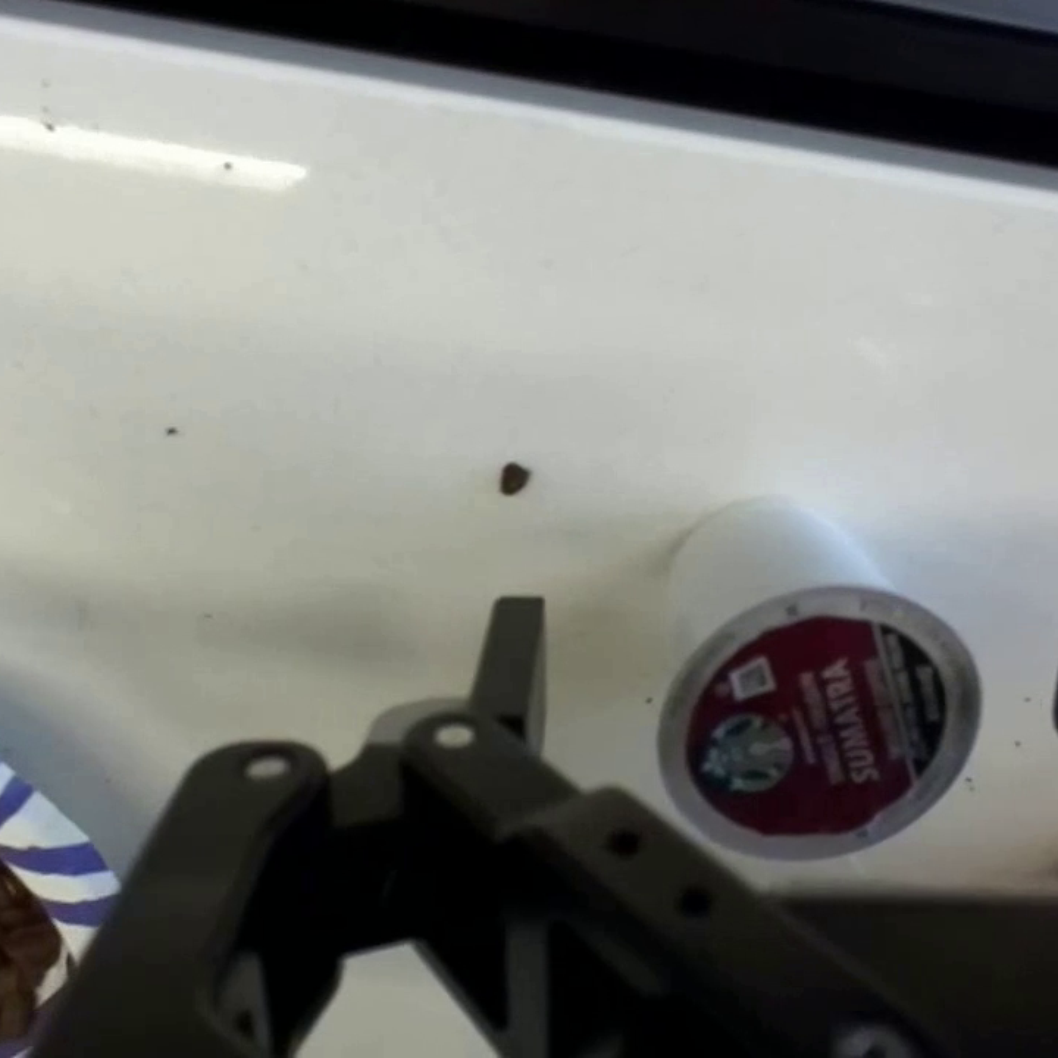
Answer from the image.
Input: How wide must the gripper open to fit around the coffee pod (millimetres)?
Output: My estimate is 46 mm.
